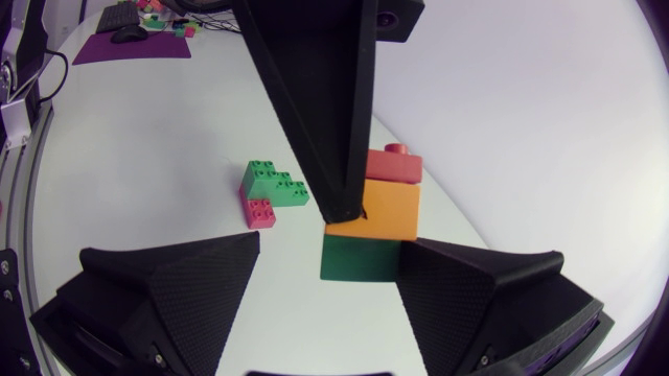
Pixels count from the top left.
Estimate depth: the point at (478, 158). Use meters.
0.574m
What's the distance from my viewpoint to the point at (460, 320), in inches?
2.1in
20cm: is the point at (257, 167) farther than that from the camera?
Yep
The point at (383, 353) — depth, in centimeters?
23.1cm
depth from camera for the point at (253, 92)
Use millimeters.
513mm
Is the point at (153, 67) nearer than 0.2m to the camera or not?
Nope
